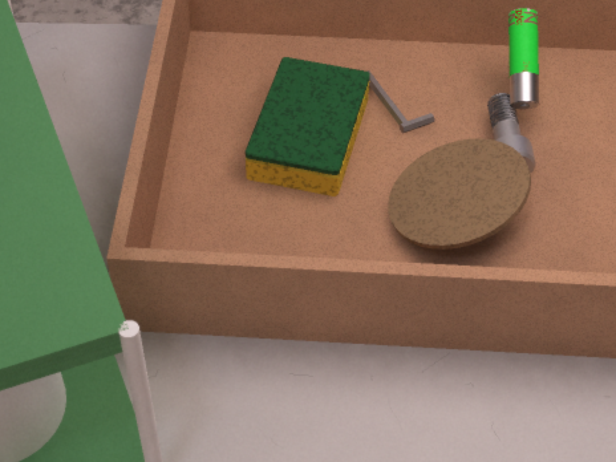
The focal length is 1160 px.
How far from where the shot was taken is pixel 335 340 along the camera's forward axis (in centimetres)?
74.4

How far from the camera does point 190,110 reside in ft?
2.868

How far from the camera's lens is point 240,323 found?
73.5 centimetres

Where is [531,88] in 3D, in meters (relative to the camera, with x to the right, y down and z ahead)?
(0.160, -0.102, 0.832)

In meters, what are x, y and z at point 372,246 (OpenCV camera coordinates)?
(0.044, 0.010, 0.793)

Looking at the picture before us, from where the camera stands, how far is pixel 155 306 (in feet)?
2.383

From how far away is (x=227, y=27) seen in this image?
3.041 feet

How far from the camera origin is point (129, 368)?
22.65 inches

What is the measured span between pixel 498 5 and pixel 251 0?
191mm

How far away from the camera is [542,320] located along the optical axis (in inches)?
28.10

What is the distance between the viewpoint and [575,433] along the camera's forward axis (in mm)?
705

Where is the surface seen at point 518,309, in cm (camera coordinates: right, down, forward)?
(12.8, 4.8, 70.7)

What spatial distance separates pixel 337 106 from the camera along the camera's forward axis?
83.7 cm
